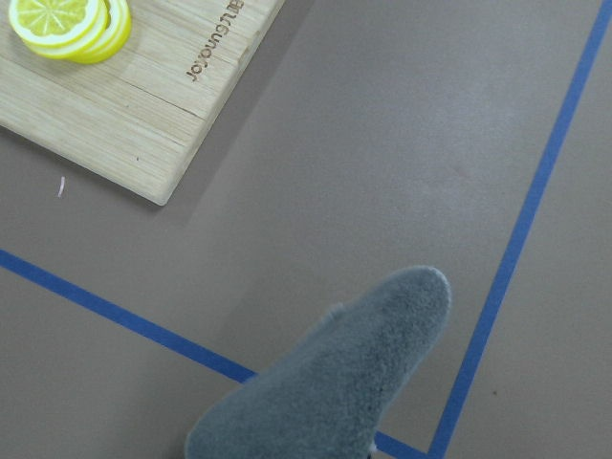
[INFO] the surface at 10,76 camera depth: 309 millimetres
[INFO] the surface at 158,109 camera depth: 305 millimetres
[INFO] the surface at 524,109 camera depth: 321 millimetres
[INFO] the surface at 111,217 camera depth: 305 millimetres
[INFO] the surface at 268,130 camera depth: 317 millimetres
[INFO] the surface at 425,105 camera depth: 322 millimetres
